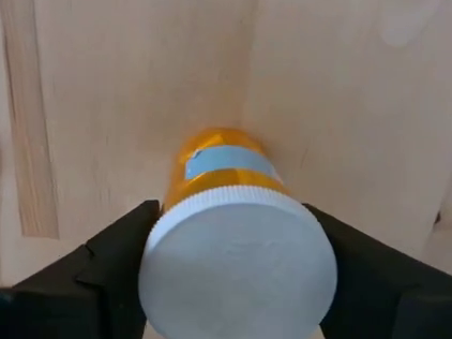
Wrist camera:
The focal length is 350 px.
| fingertip distance (the white cap at 238,269) | 1.5 inches. |
